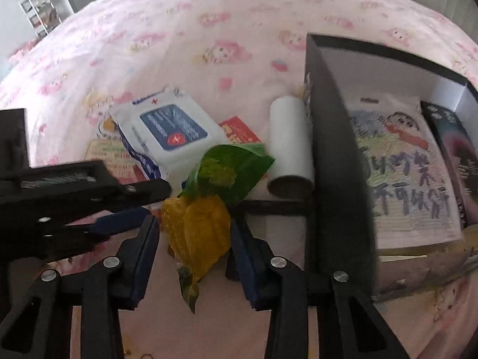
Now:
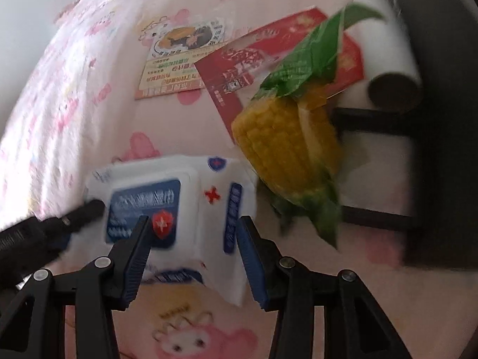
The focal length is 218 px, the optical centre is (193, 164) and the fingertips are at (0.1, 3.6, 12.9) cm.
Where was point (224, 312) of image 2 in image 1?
[162, 352]
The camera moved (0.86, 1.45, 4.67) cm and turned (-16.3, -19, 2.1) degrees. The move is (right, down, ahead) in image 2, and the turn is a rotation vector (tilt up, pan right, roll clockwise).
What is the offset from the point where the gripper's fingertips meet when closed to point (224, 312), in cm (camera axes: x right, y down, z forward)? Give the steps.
Match in image 1: (162, 352)
Lens distortion: too large to triangulate
Depth ~ 11.3 cm
Right of the camera ~ 2.0 cm
Down from the camera ~ 9.3 cm
From the fingertips = (right, down, depth) - fingertips = (2.0, 9.3, 11.3) - (0.1, 3.6, 12.9) = (1.9, 5.7, -1.6) cm
Between the fingers? no
